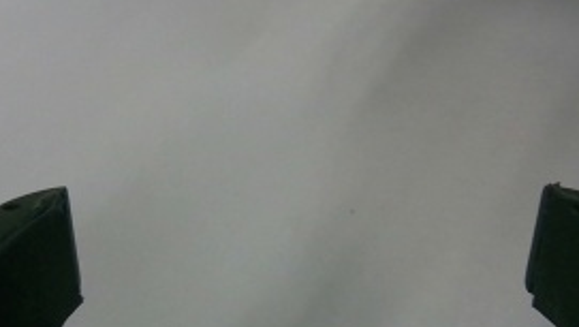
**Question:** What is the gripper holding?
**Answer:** The gripper isn't holding anything.

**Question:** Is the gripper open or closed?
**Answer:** The gripper is open, with its two fingers far apart.

**Question:** The bare sheet near 293,127 — depth? Answer in a sentence.
**Answer:** It's 22.9 centimeters away.

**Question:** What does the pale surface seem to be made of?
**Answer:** It looks like cloth or paper, but the photo is too plain to be sure which.

**Question:** The surface at 443,268 or the surface at 11,54, farther from camera? Answer in a sentence.
**Answer:** I'd go with the surface at 11,54.

